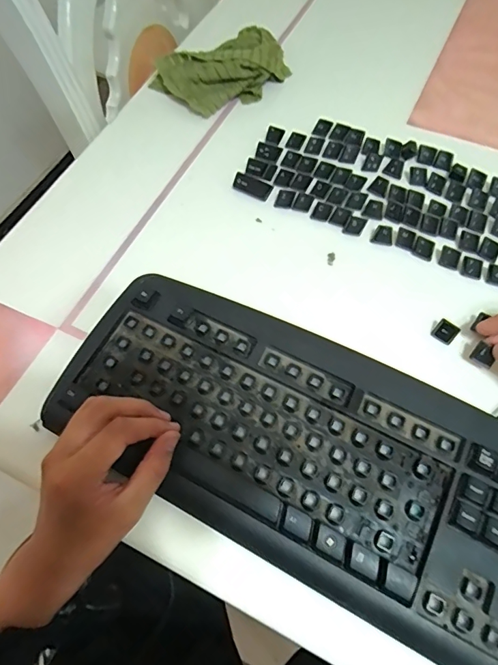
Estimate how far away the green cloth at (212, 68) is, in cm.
52.5
